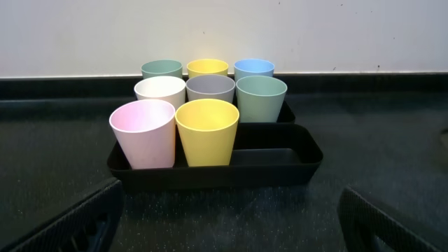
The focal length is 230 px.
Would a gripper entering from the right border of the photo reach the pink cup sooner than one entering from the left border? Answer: No
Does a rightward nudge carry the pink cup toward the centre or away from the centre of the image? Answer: Toward the centre
